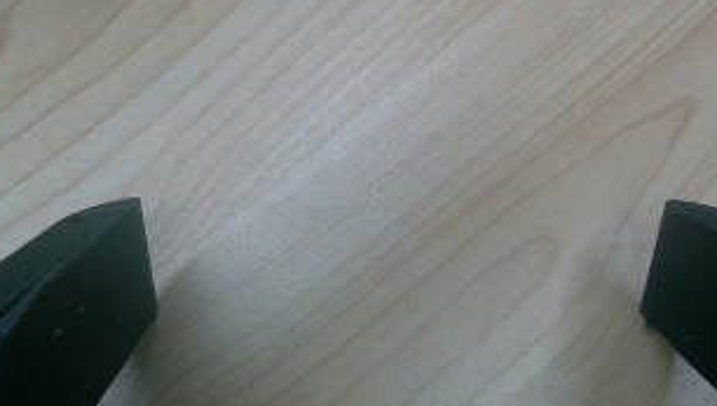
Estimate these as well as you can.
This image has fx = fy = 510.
the spot at (x=305, y=134) observed depth - 14.6cm
camera-to-spot at (x=331, y=339) distance - 12.7cm
depth to the spot at (x=36, y=224) - 12.2cm
